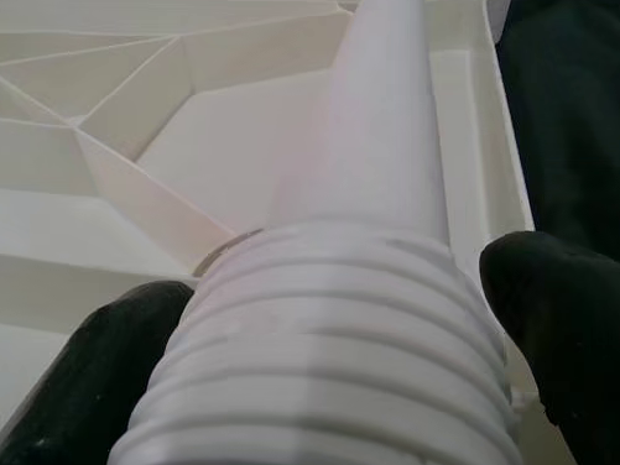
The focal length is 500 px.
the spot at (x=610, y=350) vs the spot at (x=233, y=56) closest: spot at (x=610, y=350)
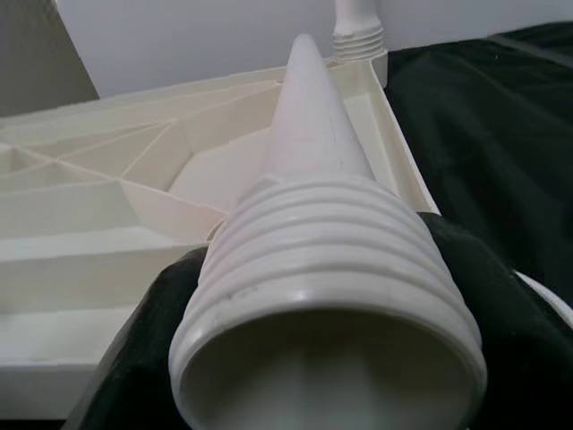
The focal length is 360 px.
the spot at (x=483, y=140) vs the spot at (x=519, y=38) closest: spot at (x=483, y=140)
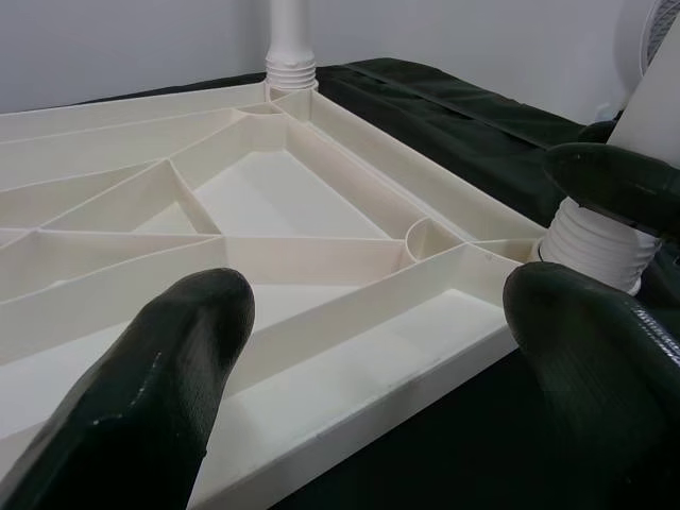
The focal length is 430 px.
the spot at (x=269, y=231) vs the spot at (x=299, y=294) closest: spot at (x=299, y=294)
